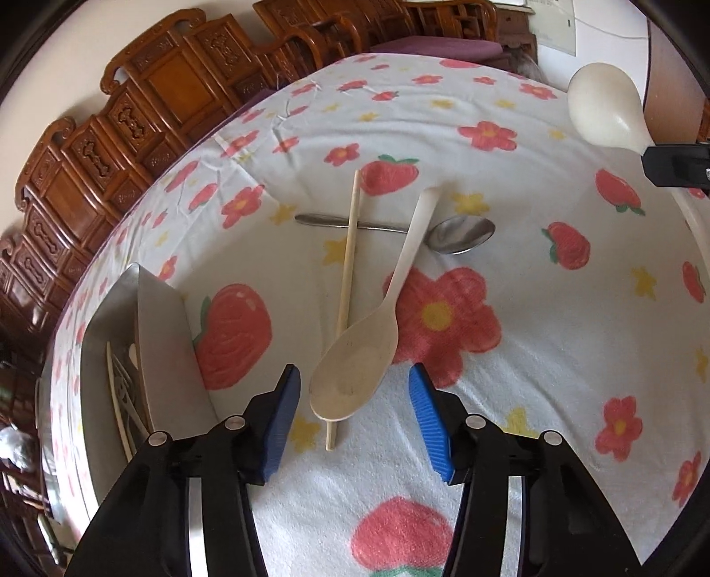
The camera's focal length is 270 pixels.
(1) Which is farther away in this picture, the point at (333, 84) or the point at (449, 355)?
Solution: The point at (333, 84).
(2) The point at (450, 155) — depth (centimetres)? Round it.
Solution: 19 centimeters.
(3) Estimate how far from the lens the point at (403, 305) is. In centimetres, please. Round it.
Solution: 15 centimeters.
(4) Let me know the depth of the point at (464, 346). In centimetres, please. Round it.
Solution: 13 centimeters.
